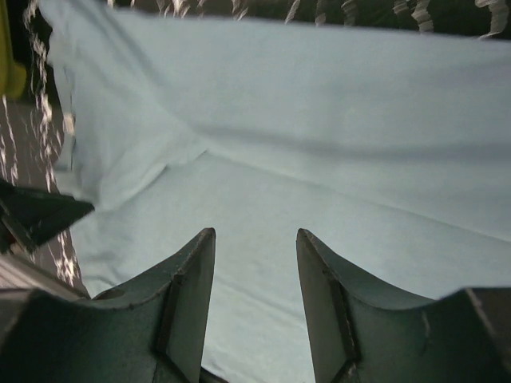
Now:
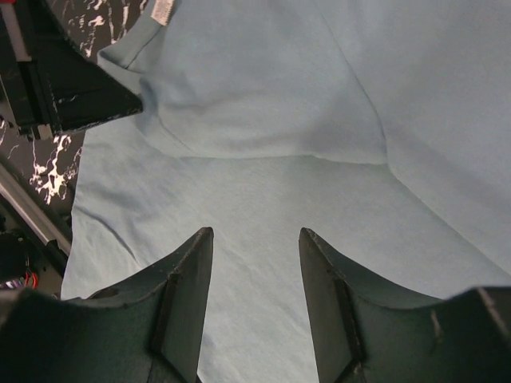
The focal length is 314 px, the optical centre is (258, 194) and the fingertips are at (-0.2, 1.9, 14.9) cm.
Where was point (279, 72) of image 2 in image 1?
[136, 127]
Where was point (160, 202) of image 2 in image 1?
[123, 246]
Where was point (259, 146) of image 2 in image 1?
[144, 176]
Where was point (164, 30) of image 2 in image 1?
[77, 136]
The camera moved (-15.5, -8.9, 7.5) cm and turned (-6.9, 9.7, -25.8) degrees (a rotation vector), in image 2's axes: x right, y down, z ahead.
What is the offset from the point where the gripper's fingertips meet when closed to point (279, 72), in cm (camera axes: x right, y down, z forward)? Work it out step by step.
In image 1: (136, 127)
Lens distortion: small
Corrected for the turn = (136, 127) rotated by (6.9, -9.7, 25.8) degrees = (122, 15)
Disparity in x = 122 - 279 = -157 px
Pixels from centre = 122 - 258 = -136 px
Depth = (focal length · move right - pixels from centre · move ahead) / disparity = (314 · (-15.5) - (-136) · 7.5) / (-157) = (-4867 - (-1020)) / (-157) = -3847 / (-157) = 24.5 cm
Right of the camera = (x - centre x) · depth / focal length = (279 - 258) · 24.5 / 314 = 1.6 cm
Down from the camera = (y - centre y) · depth / focal length = (72 - 194) · 24.5 / 314 = -9.5 cm
From the fingertips = (right, down, depth) - fingertips = (1.6, -9.5, 24.5) - (-0.2, 1.9, 14.9) = (1.8, -11.4, 9.6) cm
Would closing now pinch that exact spot? no
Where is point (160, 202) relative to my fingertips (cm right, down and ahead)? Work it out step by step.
In image 1: (123, 246)
Lens distortion: small
Corrected for the turn = (123, 246) rotated by (6.9, -9.7, 25.8) degrees = (54, 130)
Disparity in x = 54 - 160 = -106 px
Pixels from centre = 54 - 258 = -204 px
Depth = (focal length · move right - pixels from centre · move ahead) / disparity = (314 · (-15.5) - (-204) · 7.5) / (-106) = (-4867 - (-1530)) / (-106) = -3337 / (-106) = 31.5 cm
Right of the camera = (x - centre x) · depth / focal length = (160 - 258) · 31.5 / 314 = -9.8 cm
Down from the camera = (y - centre y) · depth / focal length = (202 - 194) · 31.5 / 314 = 0.8 cm
From the fingertips = (right, down, depth) - fingertips = (-9.8, 0.8, 31.5) - (-0.2, 1.9, 14.9) = (-9.6, -1.1, 16.6) cm
Would closing now pinch that exact spot? no
